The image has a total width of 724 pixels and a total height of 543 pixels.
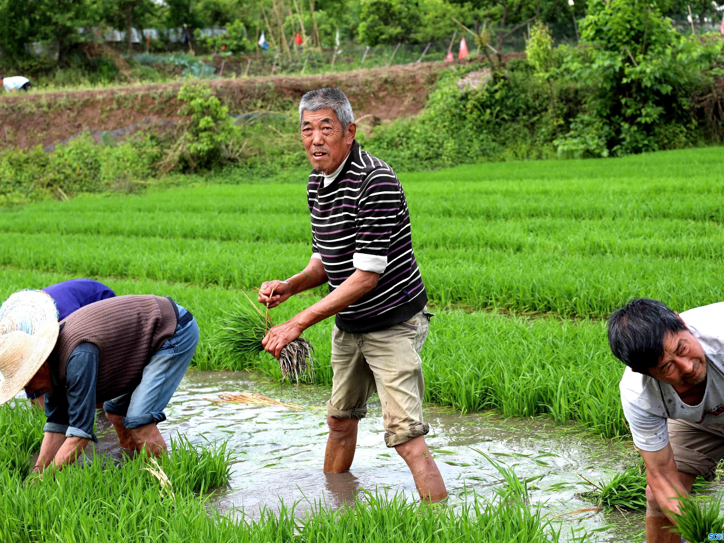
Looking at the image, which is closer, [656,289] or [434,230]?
[656,289]

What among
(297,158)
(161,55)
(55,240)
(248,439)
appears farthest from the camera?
(161,55)

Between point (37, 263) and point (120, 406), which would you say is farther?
point (37, 263)

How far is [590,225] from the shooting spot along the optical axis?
8.47 meters

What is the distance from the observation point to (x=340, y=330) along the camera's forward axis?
10.2ft

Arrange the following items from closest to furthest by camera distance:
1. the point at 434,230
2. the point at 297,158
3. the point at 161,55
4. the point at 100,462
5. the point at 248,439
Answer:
the point at 100,462
the point at 248,439
the point at 434,230
the point at 297,158
the point at 161,55

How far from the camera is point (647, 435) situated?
7.57ft

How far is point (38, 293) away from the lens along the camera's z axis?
2979mm

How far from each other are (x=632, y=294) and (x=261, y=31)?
2886 cm

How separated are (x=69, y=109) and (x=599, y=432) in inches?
903

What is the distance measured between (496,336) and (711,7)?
107ft

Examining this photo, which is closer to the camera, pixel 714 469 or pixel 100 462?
pixel 714 469

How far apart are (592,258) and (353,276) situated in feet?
15.5

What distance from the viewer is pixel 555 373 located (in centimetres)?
408

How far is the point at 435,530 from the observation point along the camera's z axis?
255 cm

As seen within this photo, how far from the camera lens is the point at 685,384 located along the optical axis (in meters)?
2.25

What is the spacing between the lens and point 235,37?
30290 mm

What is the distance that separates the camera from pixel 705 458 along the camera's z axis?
2.58m

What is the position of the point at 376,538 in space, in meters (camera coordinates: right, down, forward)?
(0.05, 0.87, 2.43)

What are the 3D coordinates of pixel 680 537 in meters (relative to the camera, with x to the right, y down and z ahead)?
(1.05, 0.87, 2.49)

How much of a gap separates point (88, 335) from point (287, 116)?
2012 centimetres

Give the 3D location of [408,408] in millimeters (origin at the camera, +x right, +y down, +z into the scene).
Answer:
(176, 524, 2866)

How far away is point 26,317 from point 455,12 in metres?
27.7
